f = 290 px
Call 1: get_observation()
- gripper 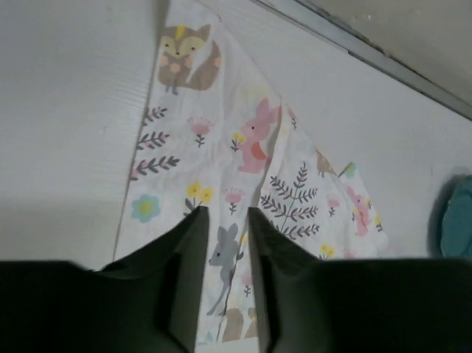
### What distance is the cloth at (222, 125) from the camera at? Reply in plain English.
In this image, the depth of the cloth at (222, 125) is roughly 29.5 cm.

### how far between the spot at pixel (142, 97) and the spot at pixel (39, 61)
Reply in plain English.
The Euclidean distance from the spot at pixel (142, 97) to the spot at pixel (39, 61) measures 7.7 cm.

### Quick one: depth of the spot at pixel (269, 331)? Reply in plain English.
Seen from the camera, the spot at pixel (269, 331) lies at a depth of 7.0 cm.

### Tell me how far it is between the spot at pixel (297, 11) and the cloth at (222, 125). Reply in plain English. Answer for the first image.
The spot at pixel (297, 11) and the cloth at (222, 125) are 16.7 cm apart.

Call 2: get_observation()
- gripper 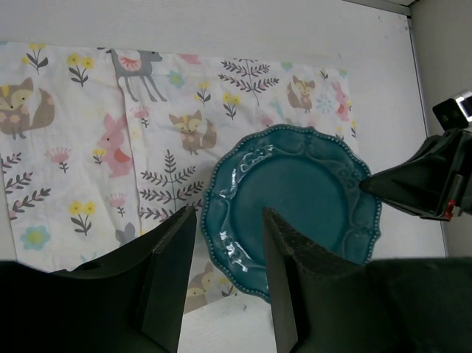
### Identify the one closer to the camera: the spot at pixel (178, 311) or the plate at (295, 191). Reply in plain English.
From the camera's viewpoint, the closer of the spot at pixel (178, 311) and the plate at (295, 191) is the spot at pixel (178, 311).

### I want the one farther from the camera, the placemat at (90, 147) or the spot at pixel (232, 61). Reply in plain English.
Of the placemat at (90, 147) and the spot at pixel (232, 61), the one sitting further away is the spot at pixel (232, 61).

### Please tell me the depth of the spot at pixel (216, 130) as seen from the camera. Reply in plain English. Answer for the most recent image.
The scene depth at the spot at pixel (216, 130) is 41.7 cm.

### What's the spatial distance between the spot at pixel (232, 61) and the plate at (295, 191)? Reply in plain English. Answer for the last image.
A straight line from the spot at pixel (232, 61) to the plate at (295, 191) would be 23.4 cm long.

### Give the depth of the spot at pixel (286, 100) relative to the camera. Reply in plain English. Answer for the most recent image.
Seen from the camera, the spot at pixel (286, 100) lies at a depth of 48.4 cm.

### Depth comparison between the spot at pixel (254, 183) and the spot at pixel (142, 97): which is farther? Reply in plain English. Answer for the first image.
Of the spot at pixel (254, 183) and the spot at pixel (142, 97), the more distant from the viewpoint is the spot at pixel (254, 183).

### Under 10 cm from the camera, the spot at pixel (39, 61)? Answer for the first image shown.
No

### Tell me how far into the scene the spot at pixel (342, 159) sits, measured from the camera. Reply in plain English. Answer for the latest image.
The spot at pixel (342, 159) lies at roughly 33.3 cm from the camera.

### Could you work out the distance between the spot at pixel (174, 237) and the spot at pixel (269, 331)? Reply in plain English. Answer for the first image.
Straight-line distance, the spot at pixel (174, 237) to the spot at pixel (269, 331): 4.6 cm.

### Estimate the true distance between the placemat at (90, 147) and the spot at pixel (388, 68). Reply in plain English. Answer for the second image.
Straight-line distance, the placemat at (90, 147) to the spot at pixel (388, 68): 62.9 cm.

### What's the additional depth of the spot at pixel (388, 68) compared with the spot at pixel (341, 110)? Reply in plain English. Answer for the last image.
The additional distance from the camera to the spot at pixel (388, 68), beyond the spot at pixel (341, 110), is 8.9 cm.

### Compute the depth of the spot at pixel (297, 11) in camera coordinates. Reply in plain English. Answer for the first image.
The scene depth at the spot at pixel (297, 11) is 33.0 cm.

